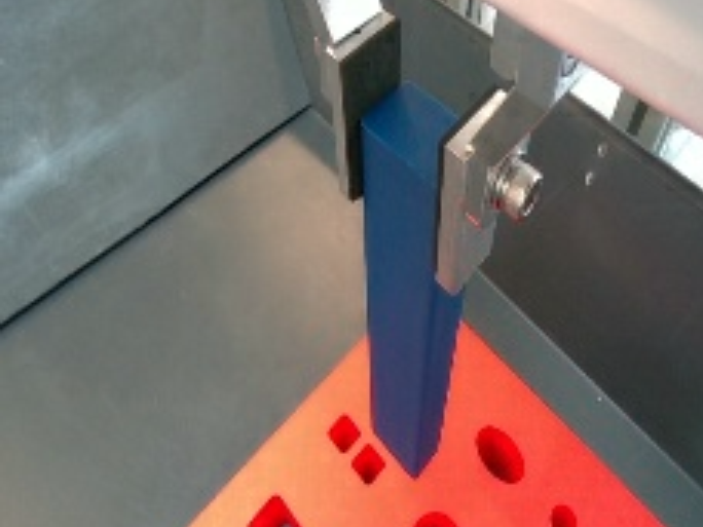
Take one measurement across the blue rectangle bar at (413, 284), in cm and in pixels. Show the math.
Real size ≈ 15.6 cm
Edges: (406, 84), (420, 469)
Size in the image = √((420 − 406)² + (469 − 84)²) = 385 px
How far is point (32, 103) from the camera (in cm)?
43.8
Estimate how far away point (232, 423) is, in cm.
39.7
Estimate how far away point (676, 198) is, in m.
0.334
